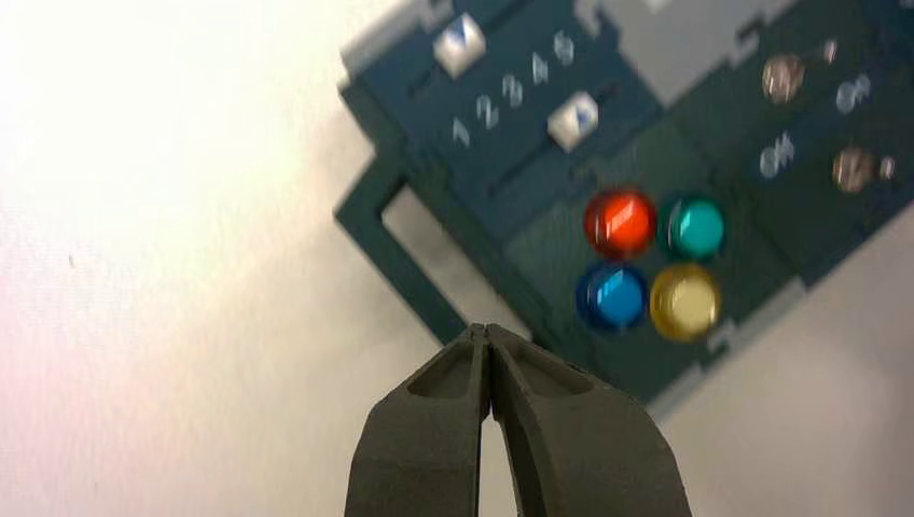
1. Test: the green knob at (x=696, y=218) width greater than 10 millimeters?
yes
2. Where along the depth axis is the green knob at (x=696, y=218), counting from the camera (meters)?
0.20 meters or so.
